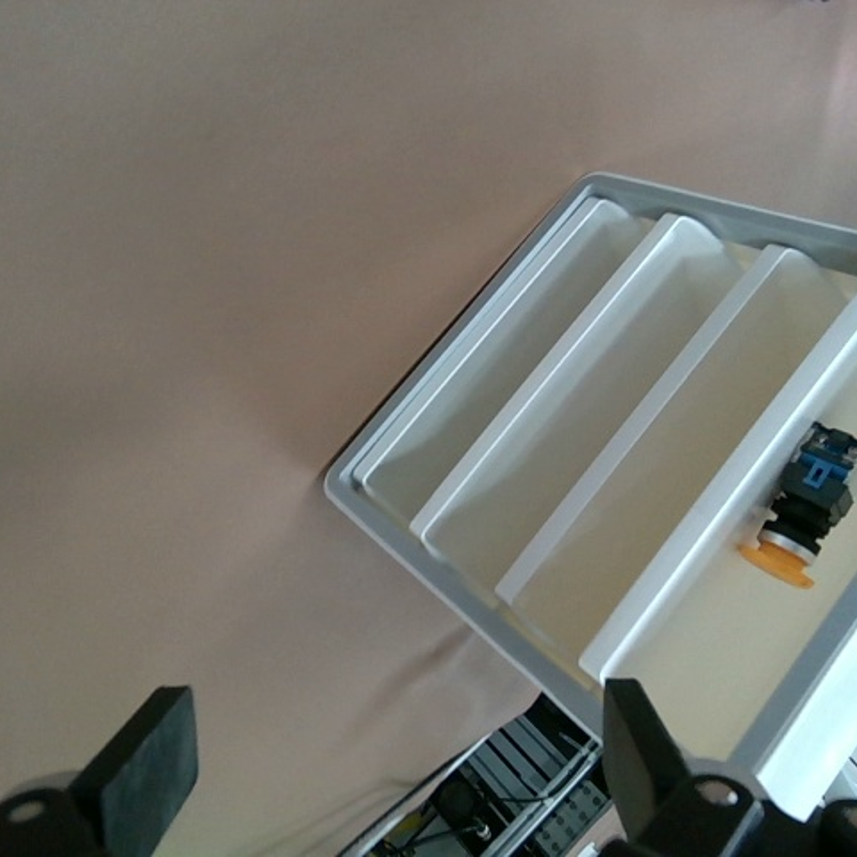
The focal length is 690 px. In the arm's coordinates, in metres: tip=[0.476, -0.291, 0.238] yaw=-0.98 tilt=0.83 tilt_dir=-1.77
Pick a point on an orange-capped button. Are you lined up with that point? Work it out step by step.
Orange-capped button: at (807, 509)
Going straight down, the gripper lands at: (99, 331)
Error right in the image ≈ 0.223 m
Error up in the image ≈ -0.071 m
Image right, in the arm's axes = (cos(yaw), sin(yaw)) = (cos(-0.98), sin(-0.98)) = (0.557, -0.830)
Image up, in the arm's axes = (-sin(yaw), cos(yaw)) = (0.830, 0.557)
Move = error right × image right + error up × image up = 0.223 × (0.557, -0.830) + (-0.071) × (0.830, 0.557) = (0.065, -0.225) m
New position = tip + move = (0.476, -0.291) + (0.065, -0.225) = (0.541, -0.516) m
Length of the move = √(0.065² + (-0.225)²) = 0.234 m
Lined up (within 0.02 m)? 0.234 ≥ 0.02, so no
